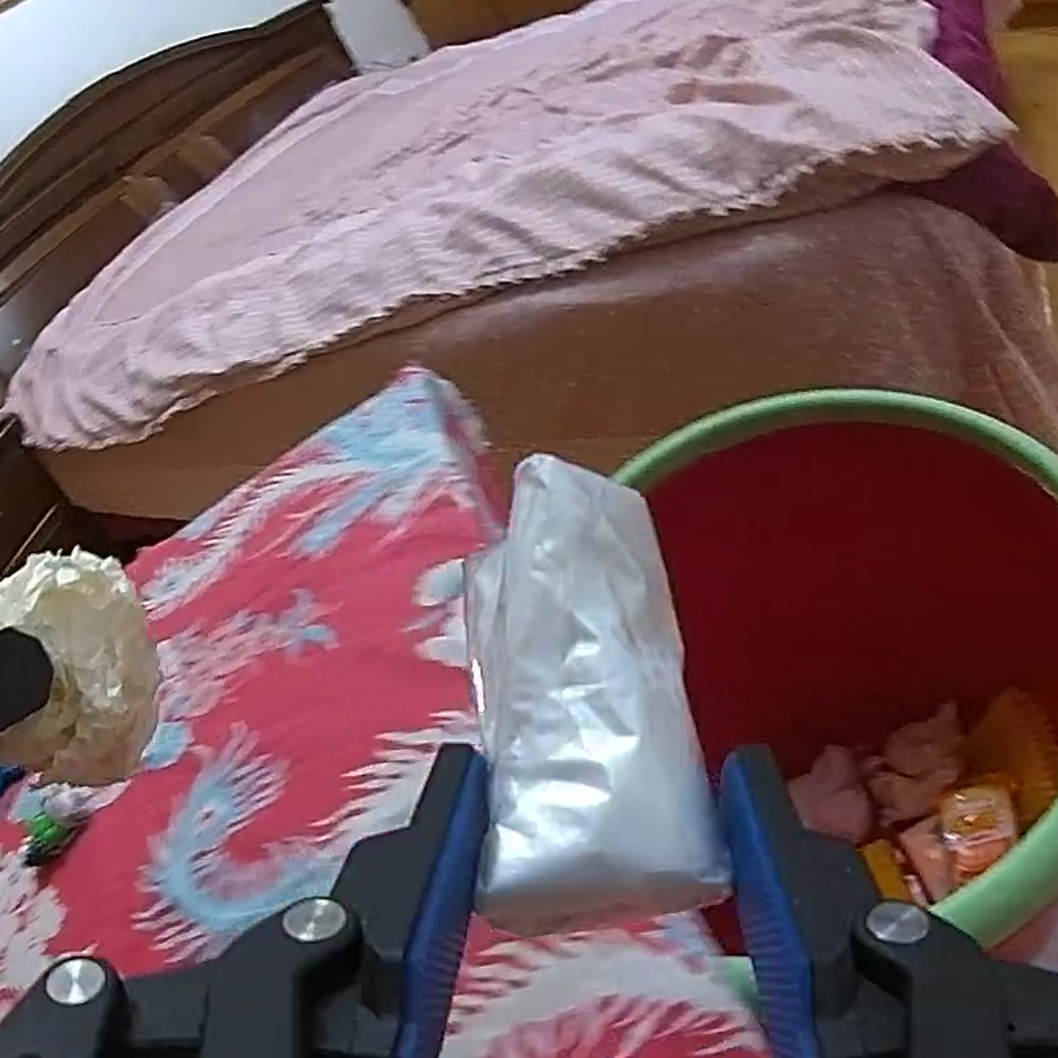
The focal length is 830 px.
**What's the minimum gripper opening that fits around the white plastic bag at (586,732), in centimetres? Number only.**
3.0

